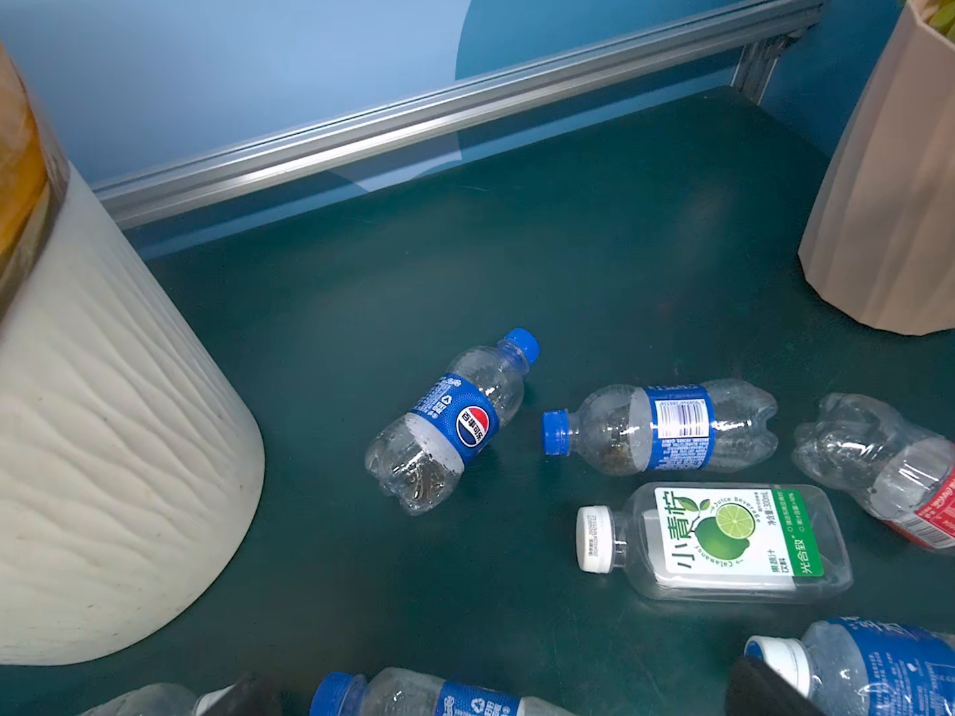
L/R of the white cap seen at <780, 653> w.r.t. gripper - Right
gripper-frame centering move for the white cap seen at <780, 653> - 15 centimeters to the right; 12 centimeters down
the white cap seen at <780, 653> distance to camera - 24 centimeters
